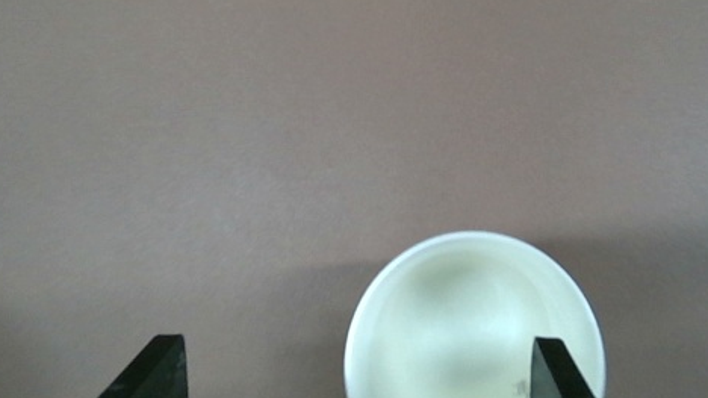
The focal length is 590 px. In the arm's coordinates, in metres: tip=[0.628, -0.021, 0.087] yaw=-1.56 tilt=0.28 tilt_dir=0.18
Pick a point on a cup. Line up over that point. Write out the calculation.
Cup: pixel (448, 321)
Spot straight below the gripper: (367, 354)
Gap right in the picture ≈ 0.027 m
Gap up in the picture ≈ 0.008 m
Picture right, in the arm's axes = (cos(yaw), sin(yaw)) = (cos(-1.56), sin(-1.56)) = (0.011, -1.000)
Picture up, in the arm's axes = (-sin(yaw), cos(yaw)) = (1.000, 0.011)
Move = gap right * picture right + gap up * picture up = 0.027 * (0.011, -1.000) + 0.008 * (1.000, 0.011) = (0.008, -0.027) m
New position = tip + move = (0.628, -0.021) + (0.008, -0.027) = (0.636, -0.048) m
Distance to move = sqrt(0.008^2 + (-0.027)^2) = 0.028 m
Already lined up (within 0.02 m)? 0.028 >= 0.02, so no
